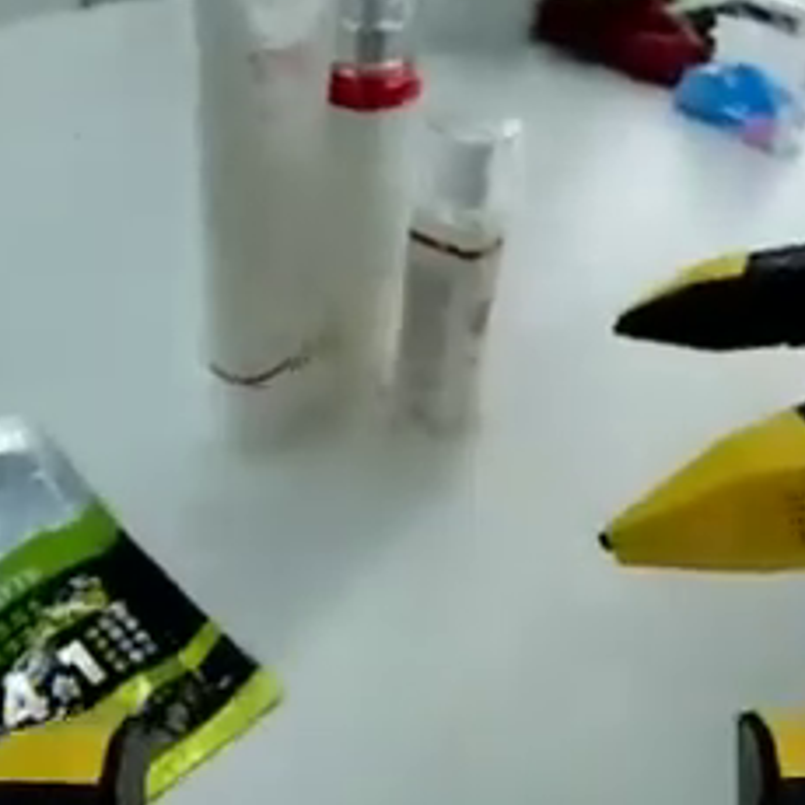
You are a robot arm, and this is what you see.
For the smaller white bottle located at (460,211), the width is 2.9 cm.
